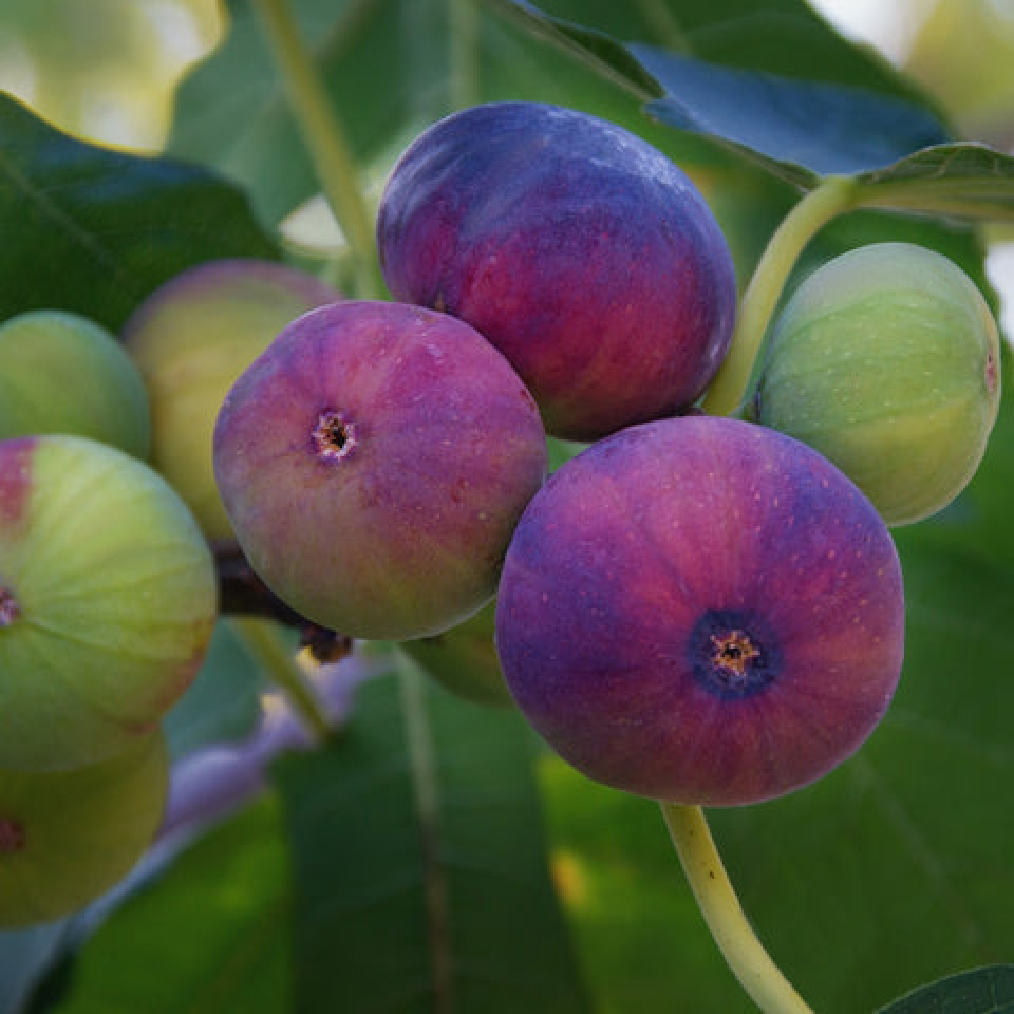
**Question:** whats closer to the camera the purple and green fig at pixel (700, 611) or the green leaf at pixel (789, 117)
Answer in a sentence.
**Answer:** Between the purple and green fig at pixel (700, 611) and the green leaf at pixel (789, 117), the one closer to the camera is the purple and green fig.

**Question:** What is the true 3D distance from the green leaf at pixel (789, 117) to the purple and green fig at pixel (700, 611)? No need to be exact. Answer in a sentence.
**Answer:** The vector from the green leaf at pixel (789, 117) to the purple and green fig at pixel (700, 611) has a length of 13 centimetres.

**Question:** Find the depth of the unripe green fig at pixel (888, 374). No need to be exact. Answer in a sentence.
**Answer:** From the viewpoint of this photo, the unripe green fig at pixel (888, 374) is 31 centimetres away.

